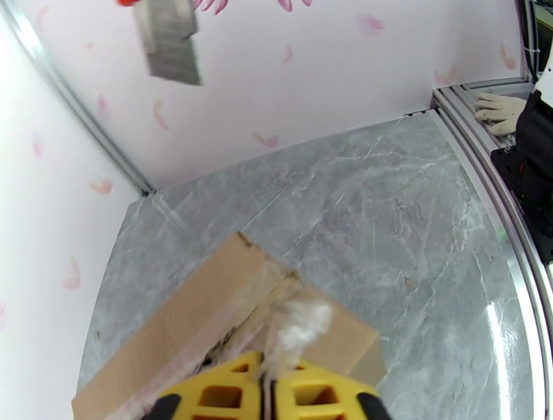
1. If I'm looking through this camera, how far away is the point at (x=55, y=45)? Give it in centimeters. Format: JSON
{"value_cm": 41.3}
2. Depth estimate for the point at (x=195, y=205), please. Give it in centimeters. Format: JSON
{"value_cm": 54.5}
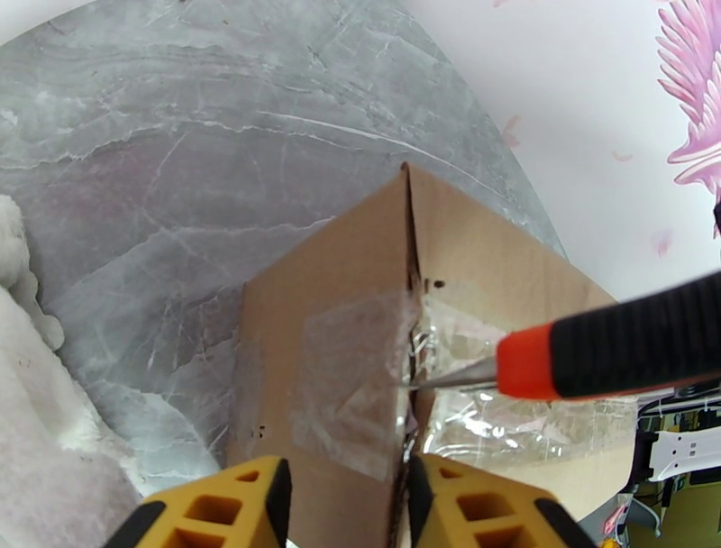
3. If I'm looking through this camera, how far away is the point at (x=634, y=484)? Give it in centimeters. Format: JSON
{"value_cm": 30.5}
4. Depth estimate for the point at (x=68, y=249), please. Give it in centimeters. Format: JSON
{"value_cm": 18.0}
